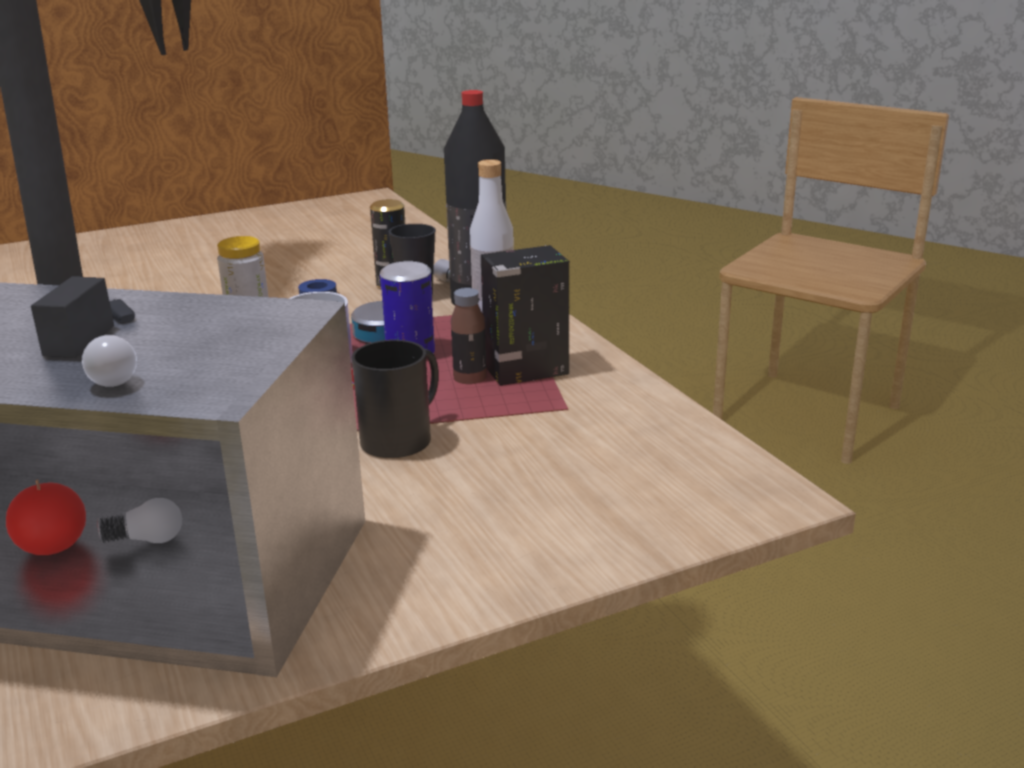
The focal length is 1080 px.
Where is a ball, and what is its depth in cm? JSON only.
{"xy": [109, 361], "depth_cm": 81.8}
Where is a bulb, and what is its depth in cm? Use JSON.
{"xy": [143, 523], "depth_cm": 101.3}
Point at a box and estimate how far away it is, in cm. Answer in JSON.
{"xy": [72, 316], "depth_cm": 88.2}
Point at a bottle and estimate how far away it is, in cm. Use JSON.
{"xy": [468, 338], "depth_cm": 134.3}
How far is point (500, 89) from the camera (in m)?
5.47
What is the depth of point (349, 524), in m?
1.05
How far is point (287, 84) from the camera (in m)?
2.04
